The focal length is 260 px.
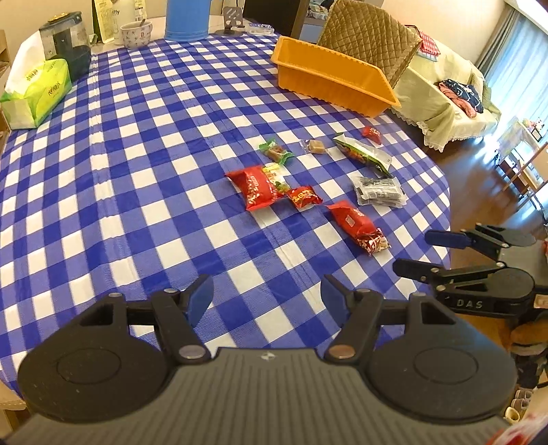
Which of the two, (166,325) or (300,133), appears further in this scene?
(300,133)

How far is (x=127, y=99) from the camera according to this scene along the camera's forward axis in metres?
0.375

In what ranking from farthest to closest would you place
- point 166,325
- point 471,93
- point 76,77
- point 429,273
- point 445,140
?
point 471,93 → point 445,140 → point 76,77 → point 429,273 → point 166,325

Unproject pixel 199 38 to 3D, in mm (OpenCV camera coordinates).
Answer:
(-190, -503, 576)

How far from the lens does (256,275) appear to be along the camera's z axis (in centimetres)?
25.4

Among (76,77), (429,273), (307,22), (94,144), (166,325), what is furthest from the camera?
(307,22)

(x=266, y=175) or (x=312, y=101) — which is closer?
(x=266, y=175)

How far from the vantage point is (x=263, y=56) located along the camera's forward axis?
22.01 inches

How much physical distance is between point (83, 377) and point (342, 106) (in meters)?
0.556

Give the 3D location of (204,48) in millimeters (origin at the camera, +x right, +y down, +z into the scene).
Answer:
(-162, -431, 541)

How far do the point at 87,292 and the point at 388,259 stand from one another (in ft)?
1.149

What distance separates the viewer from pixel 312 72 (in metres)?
0.409

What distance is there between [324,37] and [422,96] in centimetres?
115.3

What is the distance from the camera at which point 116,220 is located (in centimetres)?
25.2

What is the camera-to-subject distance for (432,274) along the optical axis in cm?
18.1

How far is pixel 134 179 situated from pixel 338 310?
282 mm

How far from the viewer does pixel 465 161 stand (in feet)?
7.112

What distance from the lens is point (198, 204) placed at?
0.288 meters

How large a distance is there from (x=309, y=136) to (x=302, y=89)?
5.46 inches

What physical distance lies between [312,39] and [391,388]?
146.83 inches

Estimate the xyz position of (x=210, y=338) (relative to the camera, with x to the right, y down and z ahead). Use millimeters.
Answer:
(-51, 111, 211)

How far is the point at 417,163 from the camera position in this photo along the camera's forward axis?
1.449 ft
